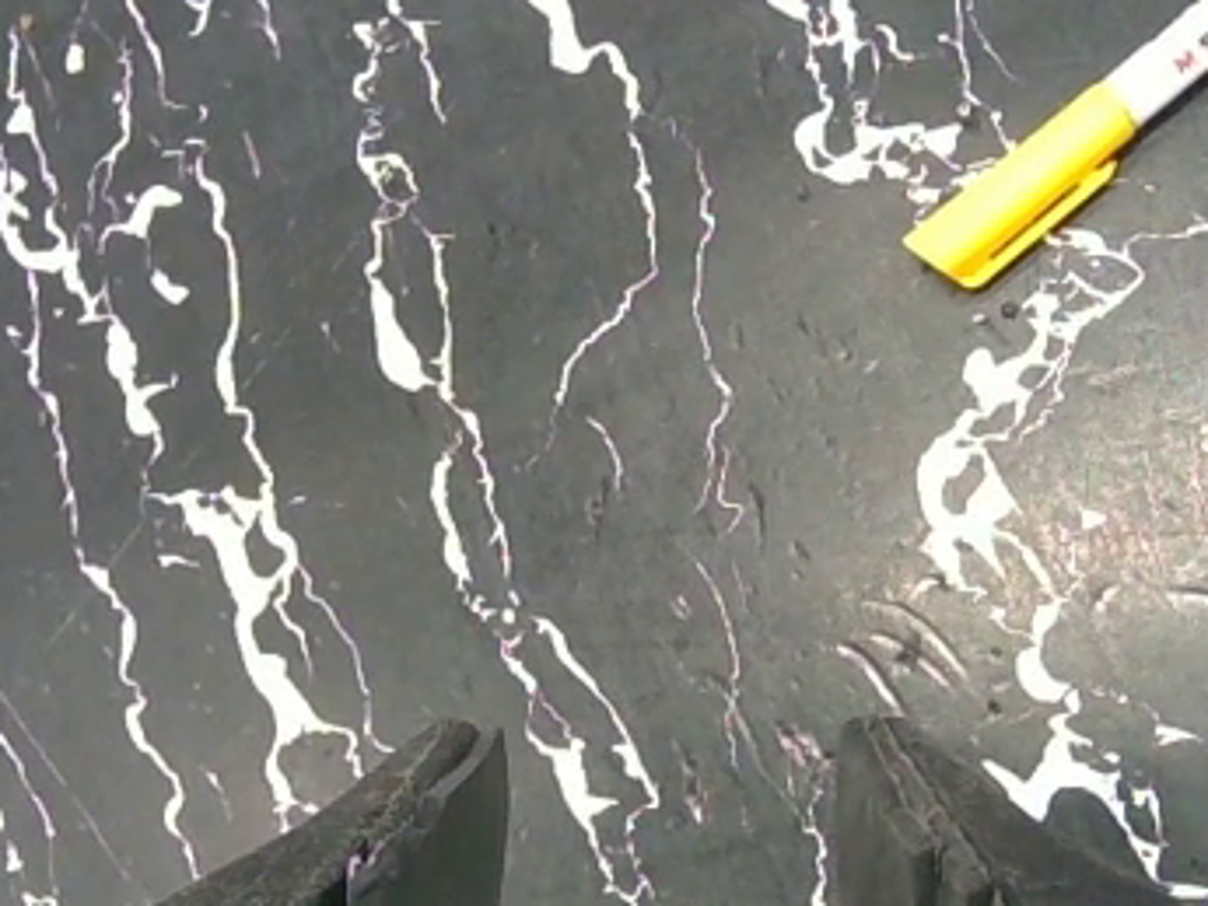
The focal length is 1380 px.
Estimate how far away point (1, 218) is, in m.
0.34
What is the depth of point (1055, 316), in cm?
24.2
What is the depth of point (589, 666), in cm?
26.9
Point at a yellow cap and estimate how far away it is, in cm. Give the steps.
Location: (1059, 166)
Edges: (936, 269), (1126, 108)
Apparent size = sqrt((1126 - 936)^2 + (269 - 108)^2) = 249 px
True size ≈ 4.1 cm
Depth = focal length * true size / apparent size = 1380 * 4.1 / 249 = 22.7 cm
